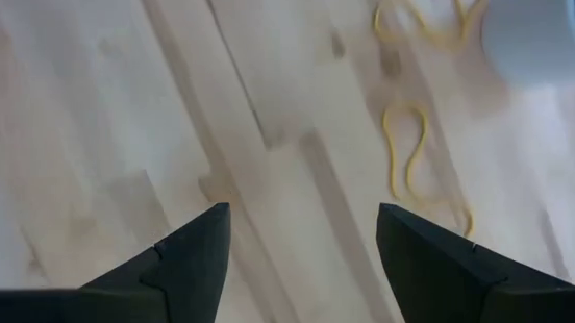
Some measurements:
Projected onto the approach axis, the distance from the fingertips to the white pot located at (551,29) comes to 0.157 meters.
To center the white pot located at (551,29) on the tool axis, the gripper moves 0.179 meters right and 0.061 meters up.
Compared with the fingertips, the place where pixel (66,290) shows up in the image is lower.
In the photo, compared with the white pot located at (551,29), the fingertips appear lower.
